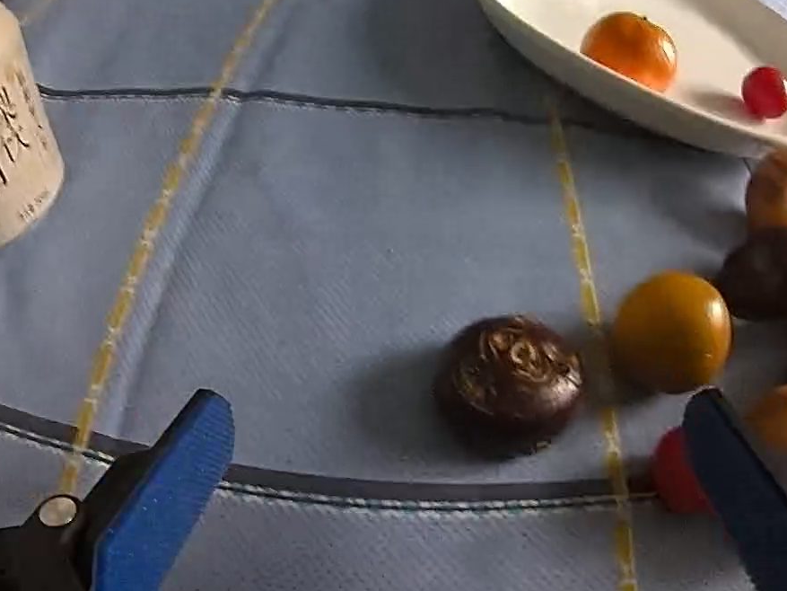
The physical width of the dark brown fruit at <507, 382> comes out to 39 millimeters.
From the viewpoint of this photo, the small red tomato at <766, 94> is 265 millimeters away.
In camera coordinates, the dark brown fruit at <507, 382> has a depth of 142 millimeters.
